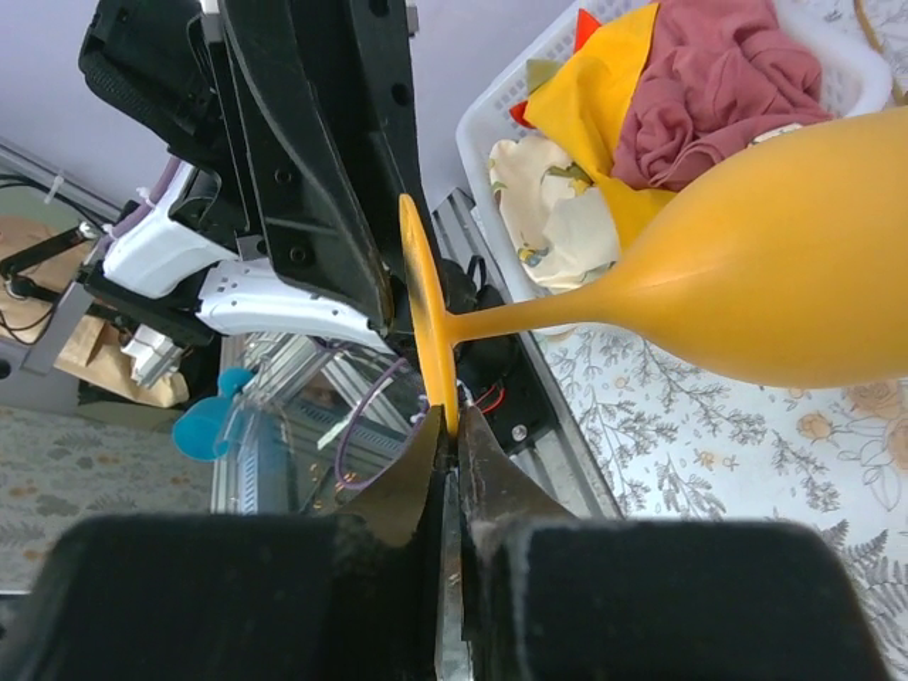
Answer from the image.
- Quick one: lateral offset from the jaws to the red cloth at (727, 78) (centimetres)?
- 18.0 centimetres to the right
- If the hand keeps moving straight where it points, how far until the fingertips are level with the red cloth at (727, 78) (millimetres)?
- 296 millimetres
